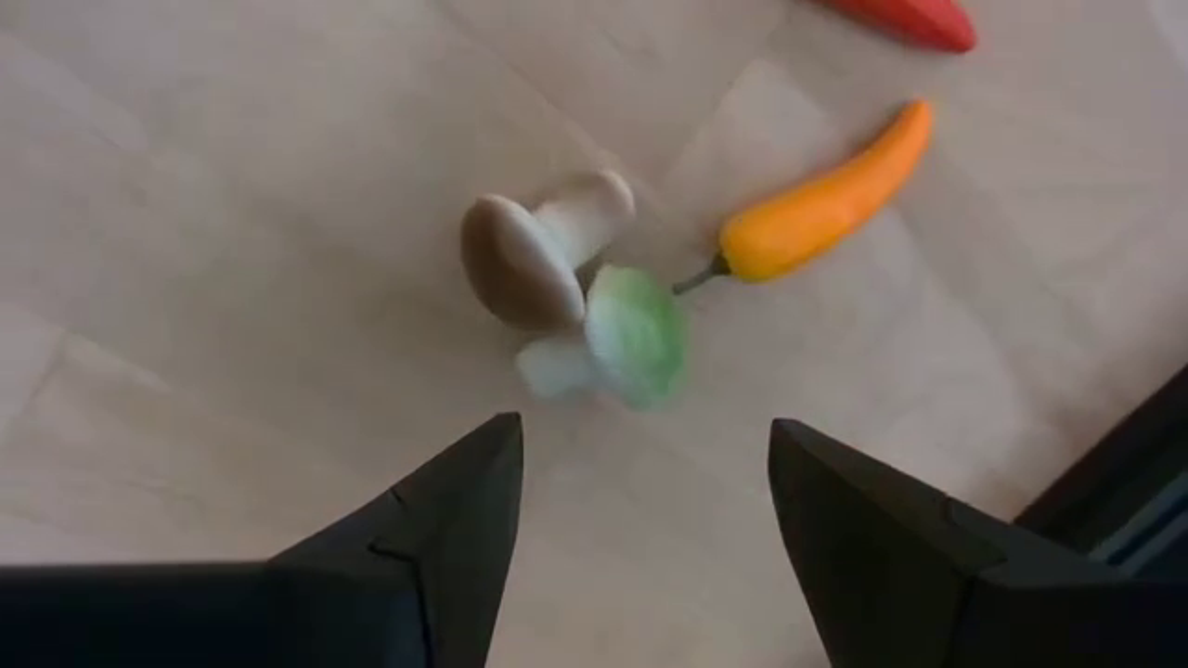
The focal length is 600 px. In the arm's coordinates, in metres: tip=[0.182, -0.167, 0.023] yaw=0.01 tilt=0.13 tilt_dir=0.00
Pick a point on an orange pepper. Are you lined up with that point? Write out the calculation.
Orange pepper: at (789, 229)
Where the gripper would land: (644, 419)
Gap right in the picture ~ 0.028 m
Gap up in the picture ~ 0.036 m
Picture right, in the arm's axes = (cos(yaw), sin(yaw)) = (cos(0.01), sin(0.01)) = (1.000, 0.010)
Picture up, in the arm's axes = (-sin(yaw), cos(yaw)) = (-0.010, 1.000)
Move = gap right * picture right + gap up * picture up = 0.028 * (1.000, 0.010) + 0.036 * (-0.010, 1.000) = (0.028, 0.036) m
Goal = tip + move = (0.182, -0.167) + (0.028, 0.036) = (0.210, -0.131) m
Length of the move = sqrt(0.028**2 + 0.036**2) = 0.046 m
Lined up (within 0.02 m)? 0.046 >= 0.02, so no
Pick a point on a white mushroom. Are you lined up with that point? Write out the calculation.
White mushroom: at (526, 247)
Where the gripper would land: (644, 419)
Gap right in the picture ~ -0.022 m
Gap up in the picture ~ 0.035 m
Picture right, in the arm's axes = (cos(yaw), sin(yaw)) = (cos(0.01), sin(0.01)) = (1.000, 0.010)
Picture up, in the arm's axes = (-sin(yaw), cos(yaw)) = (-0.010, 1.000)
Move = gap right * picture right + gap up * picture up = -0.022 * (1.000, 0.010) + 0.035 * (-0.010, 1.000) = (-0.022, 0.035) m
Goal = tip + move = (0.182, -0.167) + (-0.022, 0.035) = (0.160, -0.132) m
Length of the move = sqrt((-0.022)**2 + 0.035**2) = 0.041 m
Lined up (within 0.02 m)? 0.041 >= 0.02, so no
